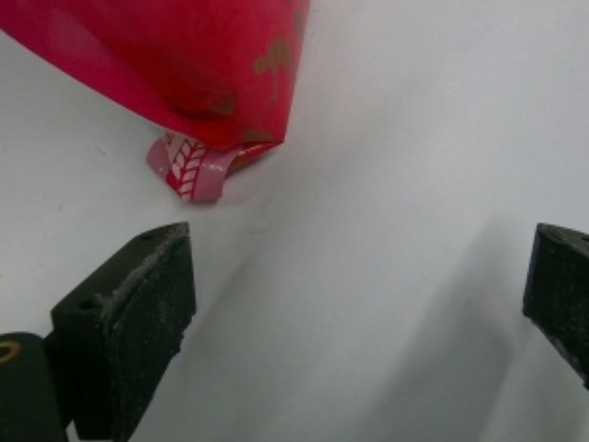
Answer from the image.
Pixel (x=198, y=315) appears at a camera distance of 111 mm.
The estimated depth of pixel (x=84, y=111) from the camera is 139 mm.
In this photo, of pixel (x=417, y=130) and pixel (x=326, y=419), the more distant one is pixel (x=417, y=130).
When pixel (x=506, y=53) and pixel (x=165, y=386) are compared by distance to the camera, the closer is pixel (x=165, y=386).
The camera is separated from pixel (x=458, y=74) by 140 mm.
